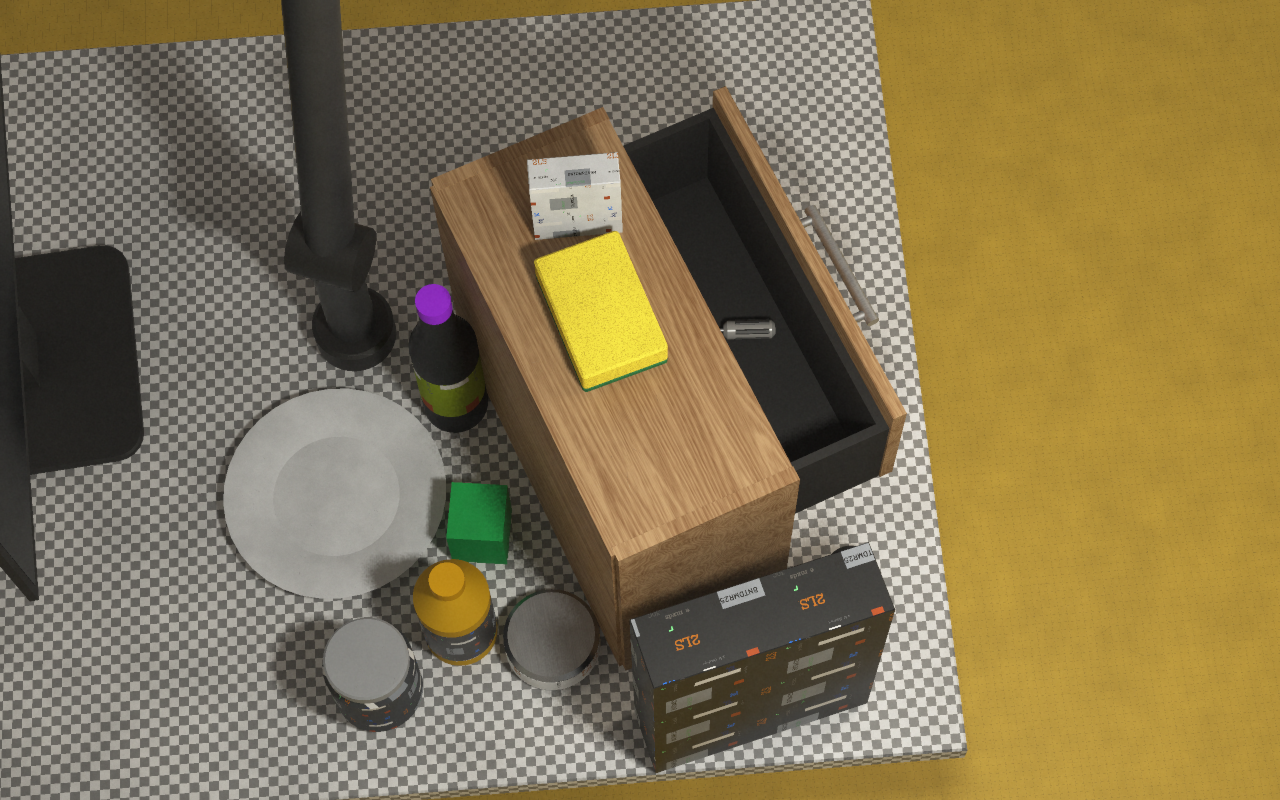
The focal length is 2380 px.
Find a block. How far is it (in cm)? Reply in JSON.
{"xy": [479, 523], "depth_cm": 210.1}
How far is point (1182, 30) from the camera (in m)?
3.068
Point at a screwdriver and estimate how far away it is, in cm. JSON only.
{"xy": [749, 329], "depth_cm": 204.1}
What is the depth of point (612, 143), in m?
1.961
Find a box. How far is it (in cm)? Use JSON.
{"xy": [759, 656], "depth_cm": 183.4}
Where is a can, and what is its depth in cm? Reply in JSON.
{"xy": [552, 639], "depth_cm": 209.3}
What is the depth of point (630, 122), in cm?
232.3
